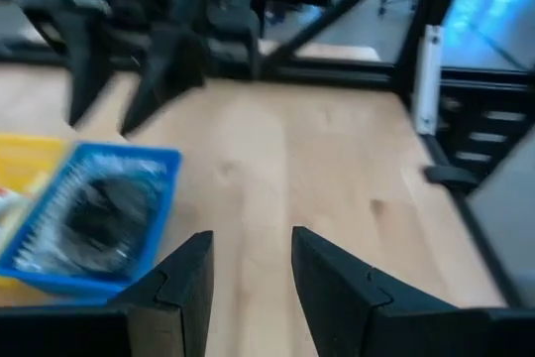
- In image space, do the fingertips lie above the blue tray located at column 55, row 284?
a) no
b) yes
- b) yes
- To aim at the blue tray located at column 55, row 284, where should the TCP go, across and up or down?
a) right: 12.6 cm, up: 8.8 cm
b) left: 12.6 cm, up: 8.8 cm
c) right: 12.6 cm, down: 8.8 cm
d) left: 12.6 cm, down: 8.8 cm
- d) left: 12.6 cm, down: 8.8 cm
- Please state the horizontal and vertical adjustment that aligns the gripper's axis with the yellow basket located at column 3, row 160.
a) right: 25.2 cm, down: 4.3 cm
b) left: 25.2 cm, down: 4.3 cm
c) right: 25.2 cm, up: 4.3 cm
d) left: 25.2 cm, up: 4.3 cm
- b) left: 25.2 cm, down: 4.3 cm
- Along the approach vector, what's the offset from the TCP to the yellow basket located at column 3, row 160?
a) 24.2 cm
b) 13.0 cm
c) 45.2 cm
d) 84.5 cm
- a) 24.2 cm
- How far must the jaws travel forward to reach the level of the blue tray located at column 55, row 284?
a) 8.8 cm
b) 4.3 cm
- a) 8.8 cm
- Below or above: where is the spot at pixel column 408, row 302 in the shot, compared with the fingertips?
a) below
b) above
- a) below
